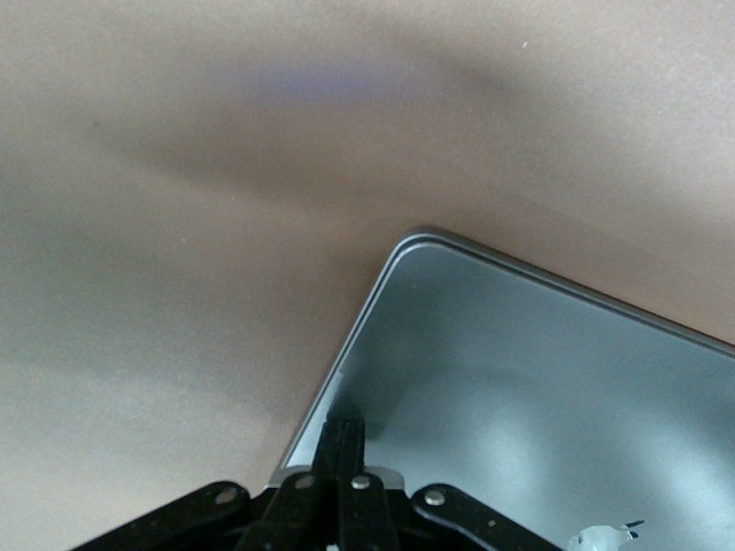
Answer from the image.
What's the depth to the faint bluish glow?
106 mm

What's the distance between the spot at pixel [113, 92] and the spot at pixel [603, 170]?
126 mm

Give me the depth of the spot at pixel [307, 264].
133 mm

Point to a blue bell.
not visible

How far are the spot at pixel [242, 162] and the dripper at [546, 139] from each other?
not in this picture

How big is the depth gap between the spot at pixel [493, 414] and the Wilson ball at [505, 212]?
not in frame

